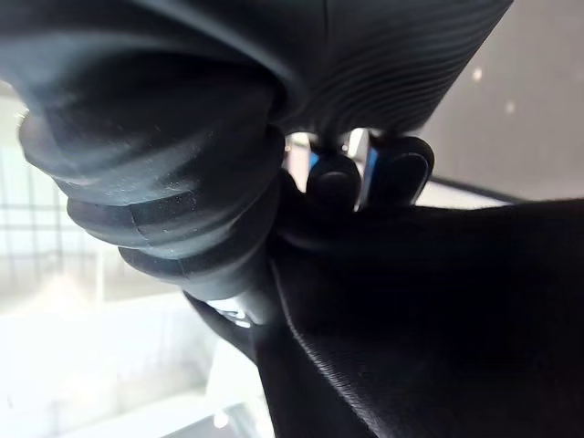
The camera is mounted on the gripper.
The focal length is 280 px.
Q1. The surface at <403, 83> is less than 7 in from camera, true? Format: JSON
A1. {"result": true}

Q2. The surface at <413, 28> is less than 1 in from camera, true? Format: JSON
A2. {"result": false}

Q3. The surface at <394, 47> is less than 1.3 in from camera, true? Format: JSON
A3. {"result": false}

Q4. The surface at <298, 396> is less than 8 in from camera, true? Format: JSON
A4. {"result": true}

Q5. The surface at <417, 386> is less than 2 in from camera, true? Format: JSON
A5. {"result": false}

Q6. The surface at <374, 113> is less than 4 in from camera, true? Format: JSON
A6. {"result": true}

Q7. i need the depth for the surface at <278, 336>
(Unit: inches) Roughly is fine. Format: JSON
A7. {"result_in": 4}

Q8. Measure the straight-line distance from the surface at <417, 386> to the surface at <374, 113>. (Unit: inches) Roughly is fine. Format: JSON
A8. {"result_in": 3}

